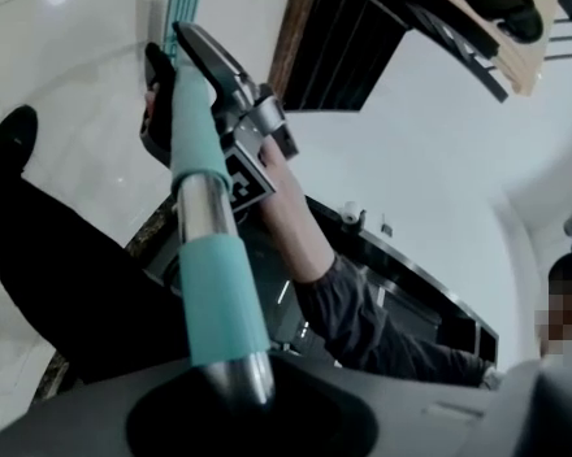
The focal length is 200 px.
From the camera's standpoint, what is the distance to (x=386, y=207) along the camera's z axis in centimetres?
142.1

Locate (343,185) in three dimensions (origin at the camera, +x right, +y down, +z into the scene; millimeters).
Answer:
(398, -301, 1380)

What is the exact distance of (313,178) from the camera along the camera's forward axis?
132.0 cm

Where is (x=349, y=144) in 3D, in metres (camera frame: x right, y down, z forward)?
(0.536, -0.701, 1.646)

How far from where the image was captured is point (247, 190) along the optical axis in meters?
0.19

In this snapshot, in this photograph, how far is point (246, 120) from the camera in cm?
18.8

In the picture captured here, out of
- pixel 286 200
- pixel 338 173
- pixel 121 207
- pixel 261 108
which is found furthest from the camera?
pixel 338 173

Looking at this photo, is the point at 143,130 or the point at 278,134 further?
the point at 278,134

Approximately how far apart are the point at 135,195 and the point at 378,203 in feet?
4.86

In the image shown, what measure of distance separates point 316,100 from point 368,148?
24.03 inches

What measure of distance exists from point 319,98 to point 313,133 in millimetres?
409

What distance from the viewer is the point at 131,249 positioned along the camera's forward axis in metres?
0.75

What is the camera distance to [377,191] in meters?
1.47

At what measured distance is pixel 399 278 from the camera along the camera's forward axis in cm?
128.4

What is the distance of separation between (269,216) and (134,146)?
2.351 ft

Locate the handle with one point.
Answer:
[211,282]

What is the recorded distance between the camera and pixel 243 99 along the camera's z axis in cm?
18.6

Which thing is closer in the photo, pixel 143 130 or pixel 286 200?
pixel 143 130
